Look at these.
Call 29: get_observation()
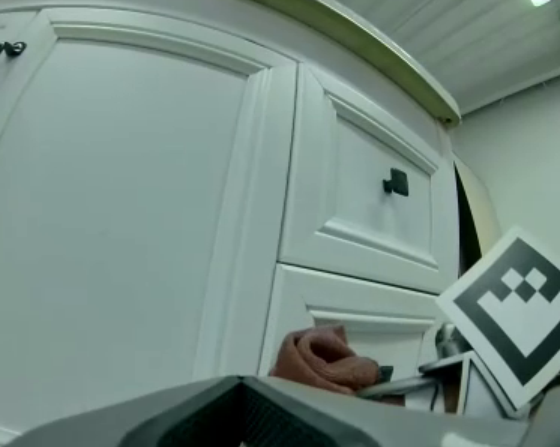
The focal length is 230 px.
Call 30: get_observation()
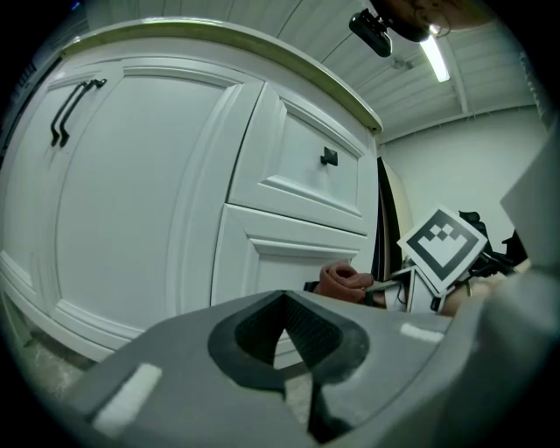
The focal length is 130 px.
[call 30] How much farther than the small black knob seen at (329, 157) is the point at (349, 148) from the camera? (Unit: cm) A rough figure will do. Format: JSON {"answer_cm": 5}
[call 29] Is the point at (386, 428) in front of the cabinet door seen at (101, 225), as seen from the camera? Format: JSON {"answer": true}
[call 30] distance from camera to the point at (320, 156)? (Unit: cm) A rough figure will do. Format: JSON {"answer_cm": 22}
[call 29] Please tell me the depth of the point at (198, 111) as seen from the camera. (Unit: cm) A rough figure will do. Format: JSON {"answer_cm": 18}
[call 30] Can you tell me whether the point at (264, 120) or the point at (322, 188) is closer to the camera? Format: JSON {"answer": "point at (264, 120)"}
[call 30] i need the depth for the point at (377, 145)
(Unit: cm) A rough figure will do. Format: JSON {"answer_cm": 220}
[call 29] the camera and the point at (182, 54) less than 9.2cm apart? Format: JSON {"answer": false}
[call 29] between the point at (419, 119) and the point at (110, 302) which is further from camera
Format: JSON {"answer": "point at (419, 119)"}
